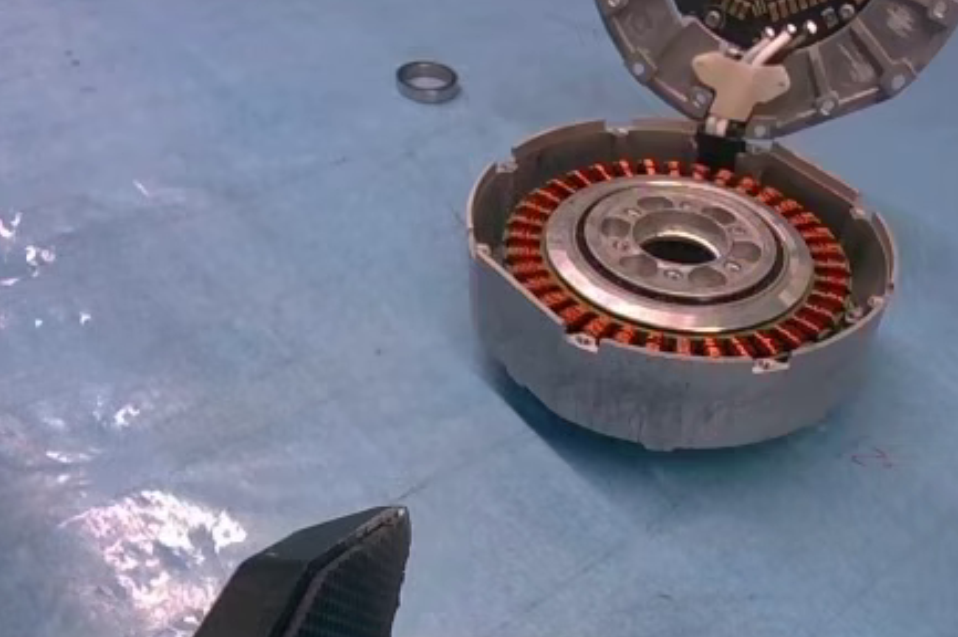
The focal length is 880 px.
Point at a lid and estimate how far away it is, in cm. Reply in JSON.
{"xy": [775, 21], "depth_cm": 21.4}
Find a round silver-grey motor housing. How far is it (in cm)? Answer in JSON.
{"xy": [642, 392], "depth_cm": 17.7}
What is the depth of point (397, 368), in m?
0.211
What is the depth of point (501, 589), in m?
0.170
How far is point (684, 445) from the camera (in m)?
0.187
